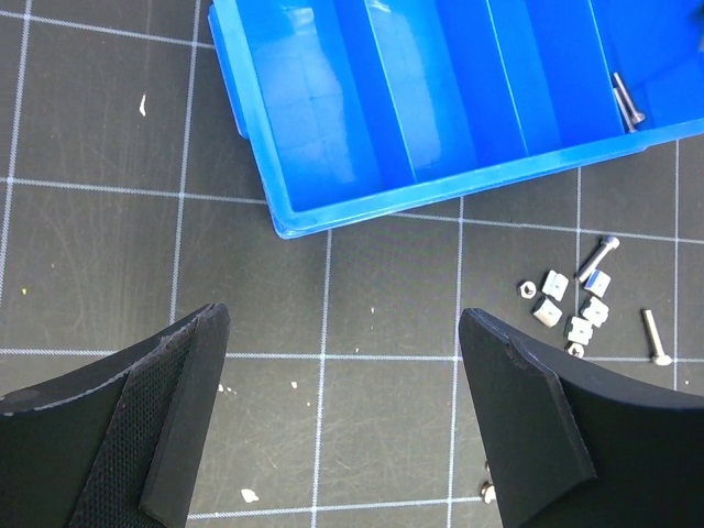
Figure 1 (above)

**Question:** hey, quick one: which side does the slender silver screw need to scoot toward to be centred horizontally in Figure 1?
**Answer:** left

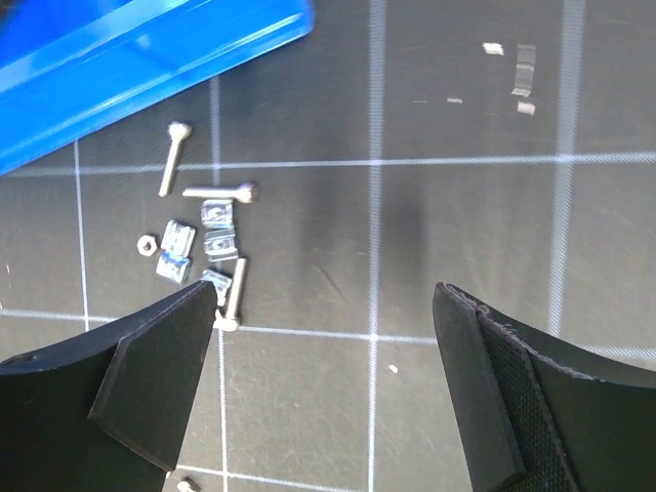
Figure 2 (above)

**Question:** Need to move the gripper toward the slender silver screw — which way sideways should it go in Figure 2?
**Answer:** left

